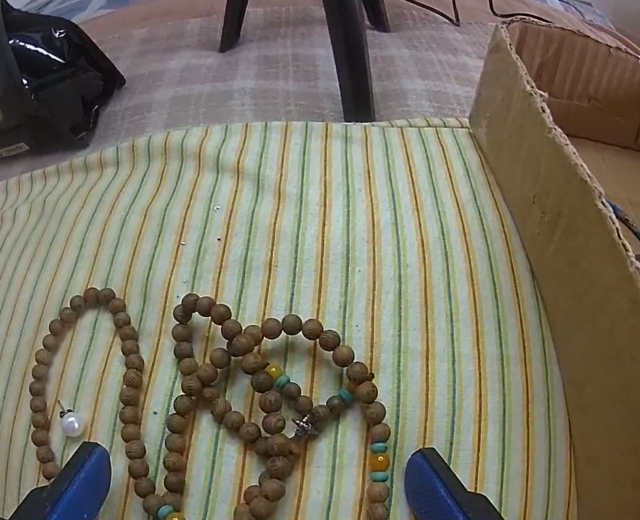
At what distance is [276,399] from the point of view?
0.377ft

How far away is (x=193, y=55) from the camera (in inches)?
9.55

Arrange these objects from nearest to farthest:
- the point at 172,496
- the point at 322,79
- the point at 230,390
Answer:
the point at 172,496, the point at 230,390, the point at 322,79

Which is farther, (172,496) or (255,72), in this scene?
(255,72)

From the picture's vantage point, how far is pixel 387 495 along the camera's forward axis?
10.1 centimetres

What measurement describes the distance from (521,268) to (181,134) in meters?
0.160

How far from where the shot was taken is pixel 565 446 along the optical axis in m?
0.108

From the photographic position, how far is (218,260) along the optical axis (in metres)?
0.147

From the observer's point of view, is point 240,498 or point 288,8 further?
point 288,8

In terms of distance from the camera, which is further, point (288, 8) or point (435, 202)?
point (288, 8)

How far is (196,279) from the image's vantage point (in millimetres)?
143

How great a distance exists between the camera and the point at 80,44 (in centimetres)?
18.0

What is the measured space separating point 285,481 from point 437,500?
4.6 centimetres

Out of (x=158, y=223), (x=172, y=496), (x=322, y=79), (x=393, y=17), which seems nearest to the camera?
(x=172, y=496)

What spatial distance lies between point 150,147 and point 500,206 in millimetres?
161

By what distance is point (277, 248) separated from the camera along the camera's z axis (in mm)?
149

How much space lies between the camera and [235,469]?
107mm

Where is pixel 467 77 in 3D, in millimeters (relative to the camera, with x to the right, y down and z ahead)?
(94, -116, 222)

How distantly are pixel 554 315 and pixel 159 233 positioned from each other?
0.153m

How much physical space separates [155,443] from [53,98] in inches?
7.38

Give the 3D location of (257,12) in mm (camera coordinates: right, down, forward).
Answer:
(-39, -201, 276)

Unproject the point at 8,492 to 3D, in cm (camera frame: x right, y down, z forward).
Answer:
(-11.3, 8.2, 9.6)

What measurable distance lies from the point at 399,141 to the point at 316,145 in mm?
39
